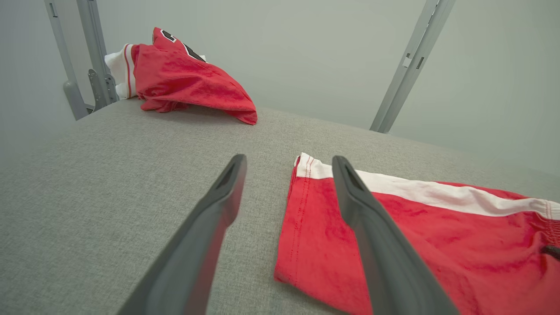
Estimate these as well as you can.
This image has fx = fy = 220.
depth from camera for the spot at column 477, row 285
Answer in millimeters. Approximately 167 millimeters.
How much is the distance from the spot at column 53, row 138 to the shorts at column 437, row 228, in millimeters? Approximately 478 millimeters.
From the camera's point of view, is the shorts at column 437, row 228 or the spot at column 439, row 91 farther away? The spot at column 439, row 91.
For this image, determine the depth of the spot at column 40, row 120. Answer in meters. Approximately 0.562 meters.
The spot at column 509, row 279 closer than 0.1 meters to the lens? No.
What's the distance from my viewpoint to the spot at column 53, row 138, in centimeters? Approximately 27.0 centimeters.
